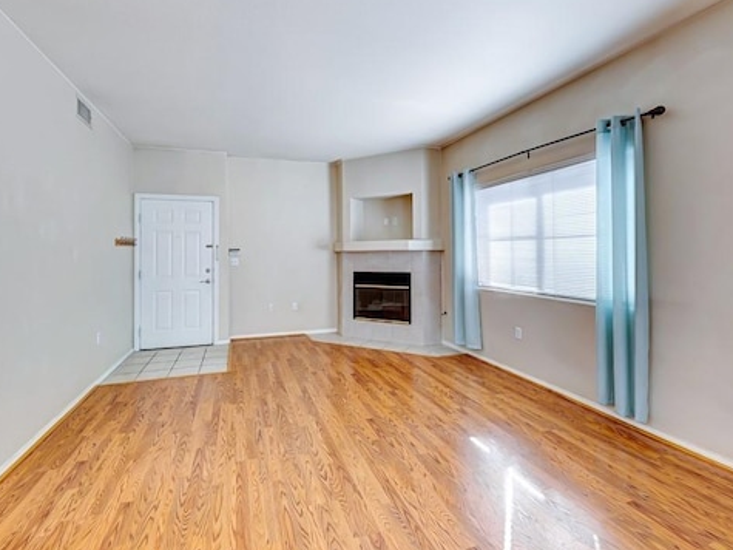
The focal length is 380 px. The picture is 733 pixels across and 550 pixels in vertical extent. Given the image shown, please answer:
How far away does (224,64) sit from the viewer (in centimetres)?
250

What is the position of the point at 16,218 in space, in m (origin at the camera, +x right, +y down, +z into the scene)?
(-2.05, -0.33, 2.00)

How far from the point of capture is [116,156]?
12.4 ft

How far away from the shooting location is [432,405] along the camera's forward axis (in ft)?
10.0

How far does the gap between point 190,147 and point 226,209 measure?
0.88 meters

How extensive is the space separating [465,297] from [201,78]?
3.37 meters

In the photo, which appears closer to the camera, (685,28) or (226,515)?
(226,515)

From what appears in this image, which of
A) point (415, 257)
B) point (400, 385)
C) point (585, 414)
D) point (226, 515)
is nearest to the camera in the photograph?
point (226, 515)

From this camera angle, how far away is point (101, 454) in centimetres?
216

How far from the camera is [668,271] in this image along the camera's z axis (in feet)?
8.26

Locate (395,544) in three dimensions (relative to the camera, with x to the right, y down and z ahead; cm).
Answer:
(11, 109, 159)

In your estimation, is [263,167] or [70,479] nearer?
[70,479]

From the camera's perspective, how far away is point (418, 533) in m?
1.66

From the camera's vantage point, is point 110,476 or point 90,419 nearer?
point 110,476

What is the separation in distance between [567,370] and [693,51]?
7.58 ft

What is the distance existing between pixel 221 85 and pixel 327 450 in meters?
2.77

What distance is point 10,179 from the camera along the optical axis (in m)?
1.94

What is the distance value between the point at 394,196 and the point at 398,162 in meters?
0.55

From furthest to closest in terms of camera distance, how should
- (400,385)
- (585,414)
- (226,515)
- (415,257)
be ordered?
1. (415,257)
2. (400,385)
3. (585,414)
4. (226,515)

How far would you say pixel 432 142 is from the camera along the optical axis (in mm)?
4664

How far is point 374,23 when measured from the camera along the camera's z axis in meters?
2.14

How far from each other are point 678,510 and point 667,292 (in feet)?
4.06

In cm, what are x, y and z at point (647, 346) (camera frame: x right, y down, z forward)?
(177, 45, 259)
